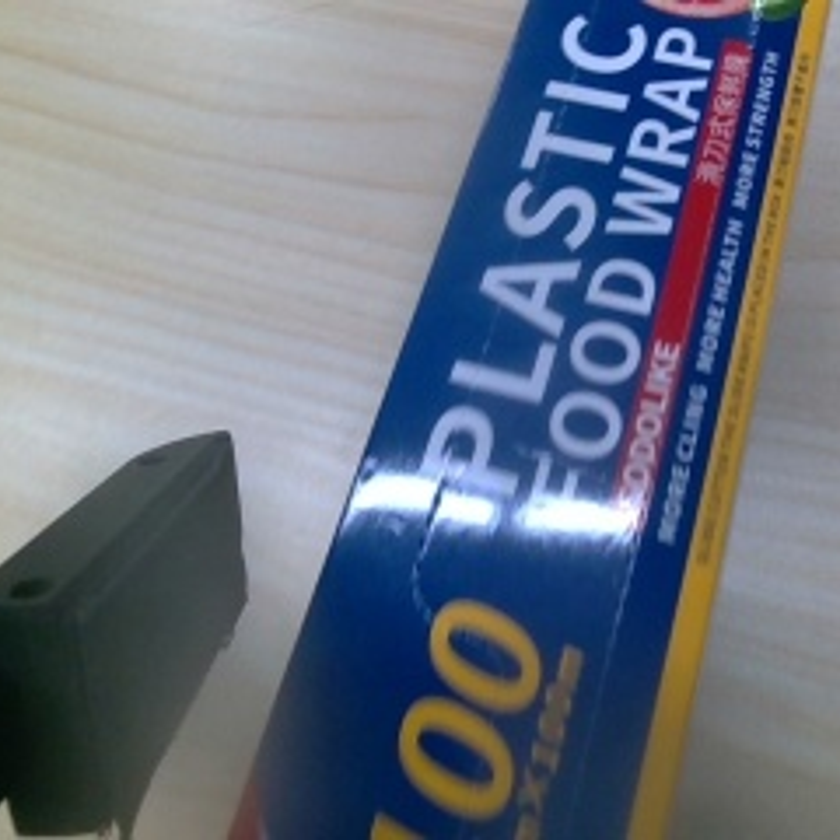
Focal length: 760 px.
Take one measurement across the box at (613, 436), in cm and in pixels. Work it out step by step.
Real span ≈ 4.8 cm
Edge pixels: (388, 390), (741, 463)
Span in pixels = √((741 − 388)² + (463 − 390)²) = 360 px
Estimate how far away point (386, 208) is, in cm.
17.9
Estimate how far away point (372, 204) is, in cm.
18.0
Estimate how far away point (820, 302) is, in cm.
17.0
